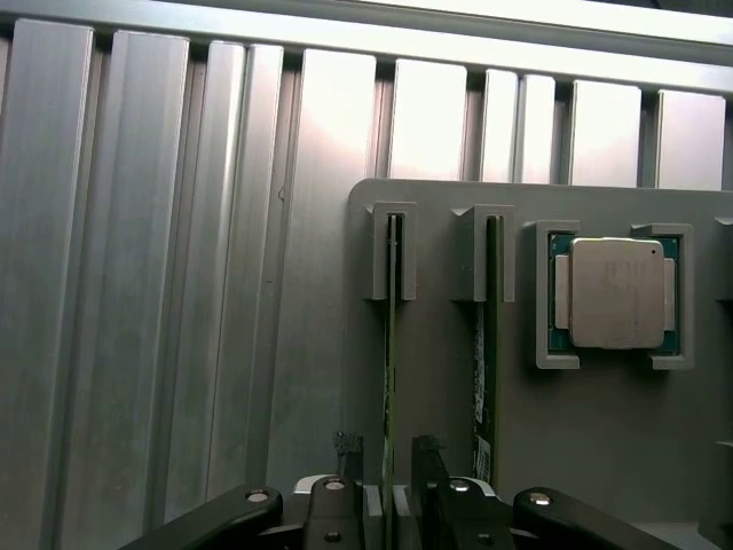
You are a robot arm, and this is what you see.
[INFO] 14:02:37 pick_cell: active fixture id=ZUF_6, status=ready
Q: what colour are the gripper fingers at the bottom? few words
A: mostly black
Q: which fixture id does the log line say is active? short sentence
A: The active fixture id is ZUF_6.
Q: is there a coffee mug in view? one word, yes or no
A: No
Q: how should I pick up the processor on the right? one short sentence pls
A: Hold it by its edges and don't touch the contacts underneath.
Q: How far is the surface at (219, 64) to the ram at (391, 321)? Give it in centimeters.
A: 13.1 cm
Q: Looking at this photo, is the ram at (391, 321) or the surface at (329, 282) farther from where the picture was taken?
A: the surface at (329, 282)
